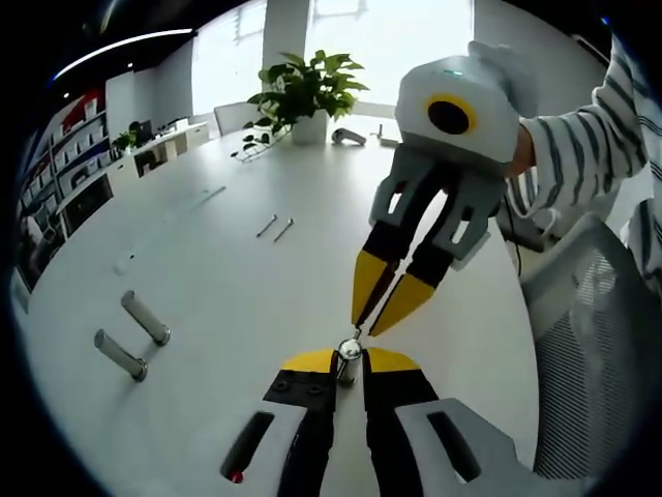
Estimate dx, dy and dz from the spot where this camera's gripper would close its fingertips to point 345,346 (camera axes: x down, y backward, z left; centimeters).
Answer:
(-0.4, -0.4, 0.4)

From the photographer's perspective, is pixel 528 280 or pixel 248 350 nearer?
pixel 248 350

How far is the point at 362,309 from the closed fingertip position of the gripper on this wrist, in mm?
31

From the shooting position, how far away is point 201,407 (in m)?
0.118

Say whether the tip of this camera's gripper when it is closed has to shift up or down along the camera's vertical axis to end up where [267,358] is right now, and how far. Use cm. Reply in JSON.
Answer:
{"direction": "down", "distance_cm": 3.2}

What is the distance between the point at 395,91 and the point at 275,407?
2453 millimetres

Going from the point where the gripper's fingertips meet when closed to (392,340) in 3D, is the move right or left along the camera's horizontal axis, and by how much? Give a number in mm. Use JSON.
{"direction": "right", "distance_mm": 39}

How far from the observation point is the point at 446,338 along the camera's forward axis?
188mm

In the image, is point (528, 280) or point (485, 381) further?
point (528, 280)

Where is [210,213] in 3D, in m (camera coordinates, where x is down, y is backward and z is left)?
(-0.070, -0.331, 0.241)

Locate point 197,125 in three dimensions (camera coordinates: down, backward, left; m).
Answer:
(-1.673, -2.016, 1.961)

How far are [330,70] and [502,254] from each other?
2.396 feet

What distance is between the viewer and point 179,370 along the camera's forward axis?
13.7cm

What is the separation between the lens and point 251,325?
0.187 metres

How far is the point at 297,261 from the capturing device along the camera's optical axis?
257mm

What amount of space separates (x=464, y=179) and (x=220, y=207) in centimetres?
38.1

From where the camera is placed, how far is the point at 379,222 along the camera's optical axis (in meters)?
0.141

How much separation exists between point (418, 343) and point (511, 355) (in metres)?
0.114

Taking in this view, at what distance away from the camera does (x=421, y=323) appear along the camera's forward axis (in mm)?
201

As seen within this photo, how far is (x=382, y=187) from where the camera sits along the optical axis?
14.6 centimetres

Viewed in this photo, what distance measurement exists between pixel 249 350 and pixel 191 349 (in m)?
0.063

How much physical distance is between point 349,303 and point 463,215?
0.454 feet

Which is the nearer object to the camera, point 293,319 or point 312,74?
point 293,319

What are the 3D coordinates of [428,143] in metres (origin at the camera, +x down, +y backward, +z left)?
(-0.070, -0.121, -0.053)

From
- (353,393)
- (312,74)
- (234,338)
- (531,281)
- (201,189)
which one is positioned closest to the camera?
(353,393)

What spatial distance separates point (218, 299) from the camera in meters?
0.204

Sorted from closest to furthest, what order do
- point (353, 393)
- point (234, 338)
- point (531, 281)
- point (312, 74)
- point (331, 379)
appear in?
point (331, 379), point (353, 393), point (234, 338), point (531, 281), point (312, 74)
